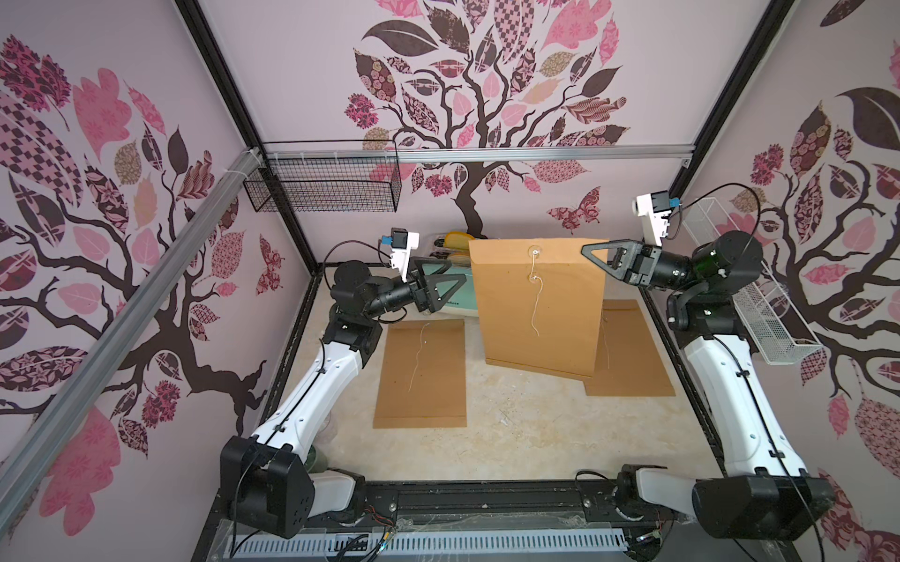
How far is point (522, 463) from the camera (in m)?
0.811
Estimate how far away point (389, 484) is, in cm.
80.4
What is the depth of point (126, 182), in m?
0.572
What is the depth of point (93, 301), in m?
0.523
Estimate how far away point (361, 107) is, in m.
0.860
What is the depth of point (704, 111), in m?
0.883
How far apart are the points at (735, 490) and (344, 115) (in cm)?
104.1
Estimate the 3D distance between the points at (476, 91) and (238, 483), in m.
0.894
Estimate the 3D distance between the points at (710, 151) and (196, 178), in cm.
126.1
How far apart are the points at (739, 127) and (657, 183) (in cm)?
22.9
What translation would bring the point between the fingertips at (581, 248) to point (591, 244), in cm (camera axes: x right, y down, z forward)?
1.3, -0.5, -0.9
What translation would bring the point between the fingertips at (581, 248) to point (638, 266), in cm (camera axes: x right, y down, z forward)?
8.4, 3.1, -1.9
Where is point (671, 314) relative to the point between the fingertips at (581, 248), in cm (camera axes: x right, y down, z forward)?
12.5, 10.7, -4.1
